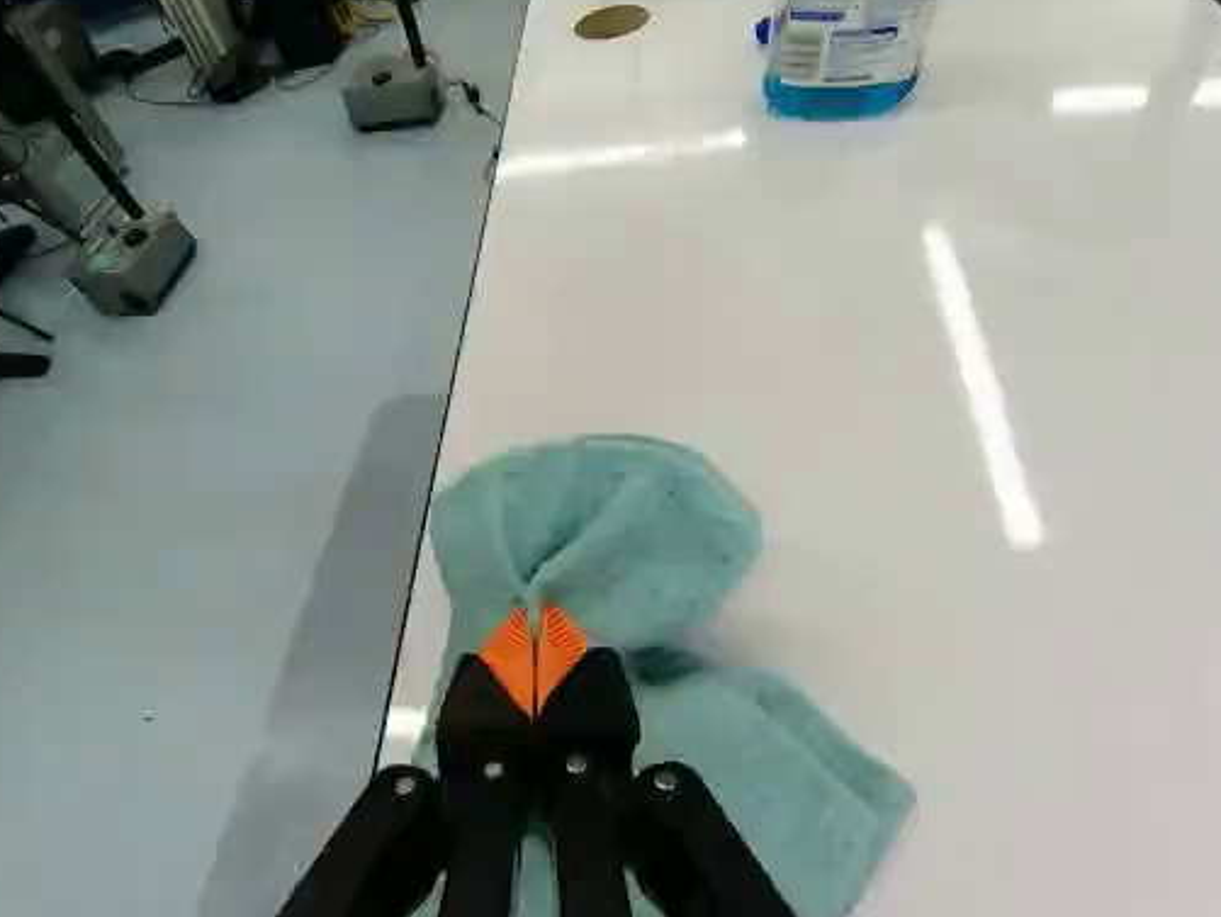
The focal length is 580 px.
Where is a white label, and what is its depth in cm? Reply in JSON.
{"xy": [857, 23], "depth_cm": 39.3}
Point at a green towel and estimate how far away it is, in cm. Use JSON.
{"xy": [623, 533], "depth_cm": 20.2}
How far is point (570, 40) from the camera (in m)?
0.600
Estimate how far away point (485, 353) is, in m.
0.375
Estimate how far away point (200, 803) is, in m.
1.043
